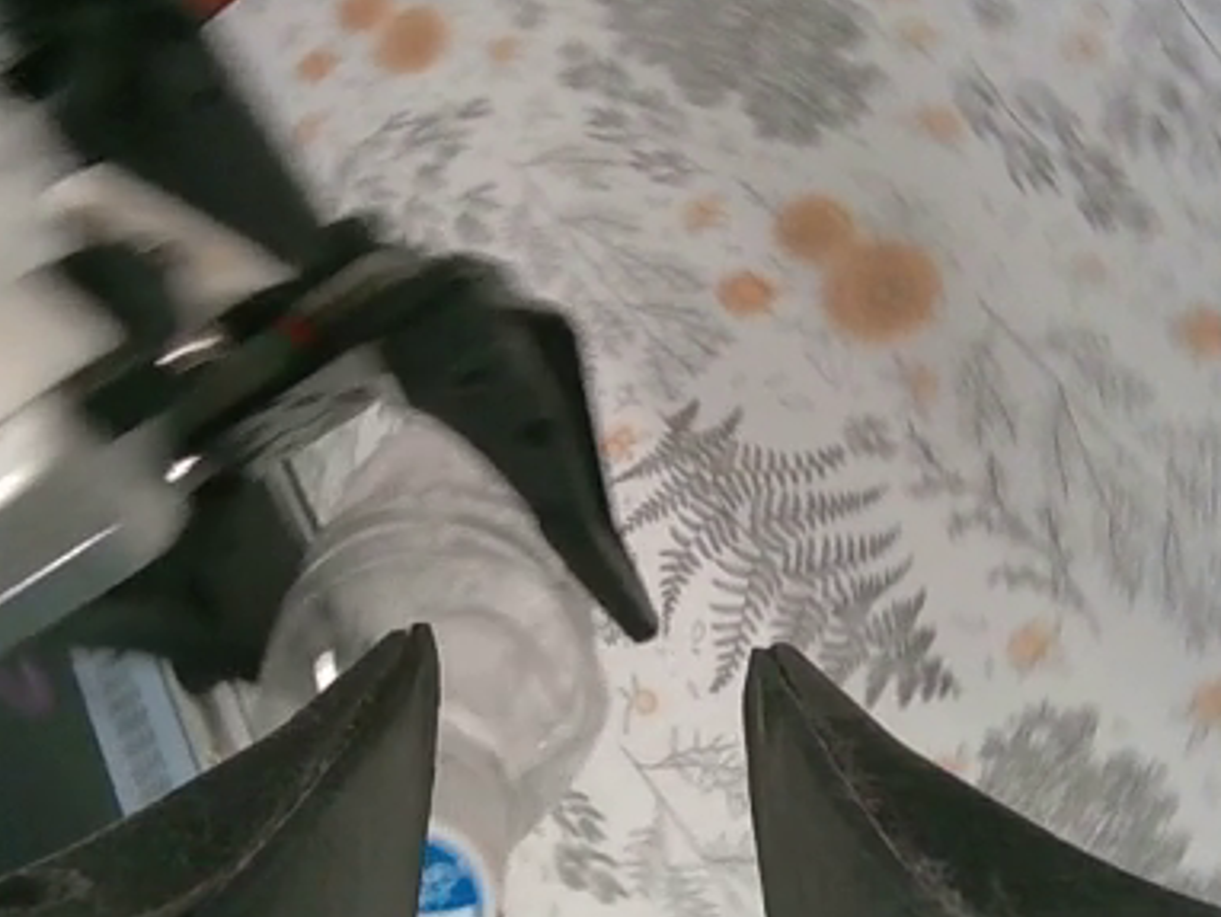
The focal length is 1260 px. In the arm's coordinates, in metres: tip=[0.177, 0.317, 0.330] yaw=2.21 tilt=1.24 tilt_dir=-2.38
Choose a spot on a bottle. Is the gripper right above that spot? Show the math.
Bottle: pixel (423, 541)
Spot straight below the gripper: (913, 859)
Offset right in the picture ≈ -0.065 m
Offset up in the picture ≈ 0.047 m
Picture right, in the arm's axes = (cos(yaw), sin(yaw)) = (cos(2.21), sin(2.21)) = (-0.597, 0.803)
Picture up, in the arm's axes = (-sin(yaw), cos(yaw)) = (-0.803, -0.597)
Move = offset right · picture right + offset up · picture up = -0.065 · (-0.597, 0.803) + 0.047 · (-0.803, -0.597) = (0.001, -0.080) m
Target = tip + move = (0.177, 0.317) + (0.001, -0.080) = (0.178, 0.237) m
Distance to move = √(0.001² + (-0.080)²) = 0.080 m
Lined up (within 0.02 m)? 0.080 ≥ 0.02, so no
